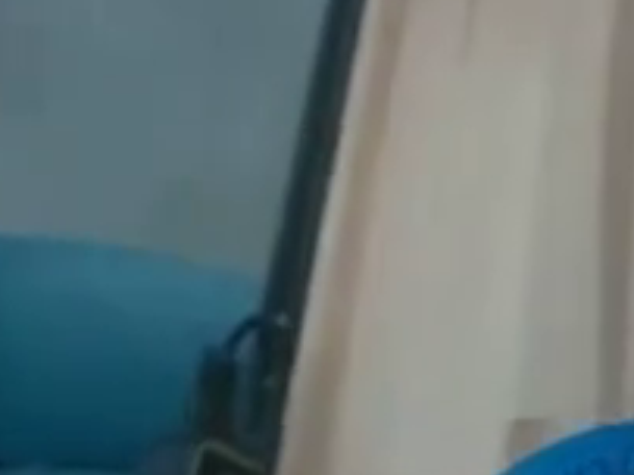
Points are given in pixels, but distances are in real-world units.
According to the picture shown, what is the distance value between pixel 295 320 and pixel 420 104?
116 millimetres

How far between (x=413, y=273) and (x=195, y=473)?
0.12 metres

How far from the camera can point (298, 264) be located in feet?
1.53

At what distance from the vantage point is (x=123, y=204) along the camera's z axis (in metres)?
1.65

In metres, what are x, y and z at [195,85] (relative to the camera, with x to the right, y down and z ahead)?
(-0.179, -0.233, 1.708)

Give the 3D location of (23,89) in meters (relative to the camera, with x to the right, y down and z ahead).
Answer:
(-0.469, -0.239, 1.869)

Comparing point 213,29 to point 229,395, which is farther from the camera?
point 213,29

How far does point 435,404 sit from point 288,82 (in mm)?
192

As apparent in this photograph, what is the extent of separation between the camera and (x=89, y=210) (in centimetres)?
166.9

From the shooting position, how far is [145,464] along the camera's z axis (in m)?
0.39

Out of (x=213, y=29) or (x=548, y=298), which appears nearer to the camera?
(x=548, y=298)

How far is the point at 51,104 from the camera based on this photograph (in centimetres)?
182.3

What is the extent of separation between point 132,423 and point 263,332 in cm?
29.0

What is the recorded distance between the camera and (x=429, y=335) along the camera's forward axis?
0.42 metres

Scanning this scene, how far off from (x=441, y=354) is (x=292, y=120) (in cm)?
15.3

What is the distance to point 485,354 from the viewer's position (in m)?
0.41

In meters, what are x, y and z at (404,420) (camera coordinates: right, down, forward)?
(0.035, 0.074, 0.409)

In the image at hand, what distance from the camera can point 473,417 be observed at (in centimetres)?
39.6

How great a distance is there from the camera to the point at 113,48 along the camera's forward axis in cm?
182.5

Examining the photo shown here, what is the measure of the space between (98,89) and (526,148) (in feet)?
4.69
